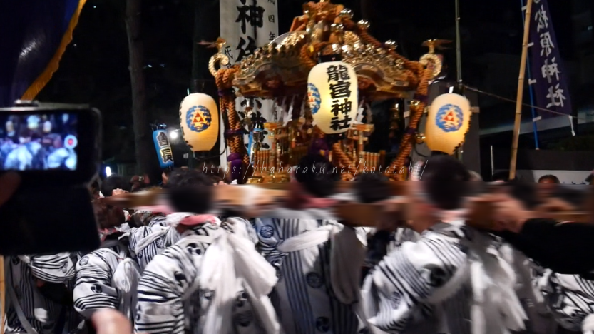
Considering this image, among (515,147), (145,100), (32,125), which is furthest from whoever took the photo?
(145,100)

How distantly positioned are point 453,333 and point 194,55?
284 inches

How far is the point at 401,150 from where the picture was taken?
6254mm

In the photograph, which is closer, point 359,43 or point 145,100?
point 359,43

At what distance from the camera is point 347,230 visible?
7.31 feet

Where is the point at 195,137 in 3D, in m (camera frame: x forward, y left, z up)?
(6.98, 1.19, 0.35)

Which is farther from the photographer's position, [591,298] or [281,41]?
[281,41]

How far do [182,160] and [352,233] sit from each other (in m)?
6.61

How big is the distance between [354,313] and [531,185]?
147 cm

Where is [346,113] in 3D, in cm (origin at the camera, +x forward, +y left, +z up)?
(538, -46, 49)

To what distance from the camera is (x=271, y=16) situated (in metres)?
7.19

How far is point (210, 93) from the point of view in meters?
7.72

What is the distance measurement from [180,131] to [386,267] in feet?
22.6

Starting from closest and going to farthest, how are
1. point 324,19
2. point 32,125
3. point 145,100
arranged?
point 32,125 → point 324,19 → point 145,100

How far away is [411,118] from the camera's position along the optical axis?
6.30m

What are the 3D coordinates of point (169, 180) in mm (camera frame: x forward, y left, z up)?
(2348, 506, -55)

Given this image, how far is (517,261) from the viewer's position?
7.02 ft

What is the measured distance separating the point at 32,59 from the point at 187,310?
3.32 ft

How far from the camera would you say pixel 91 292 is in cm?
273

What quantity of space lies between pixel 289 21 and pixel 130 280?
25.1ft

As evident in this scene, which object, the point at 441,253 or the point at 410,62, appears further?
the point at 410,62

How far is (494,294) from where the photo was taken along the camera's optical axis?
1.88 m

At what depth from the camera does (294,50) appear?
19.2 ft
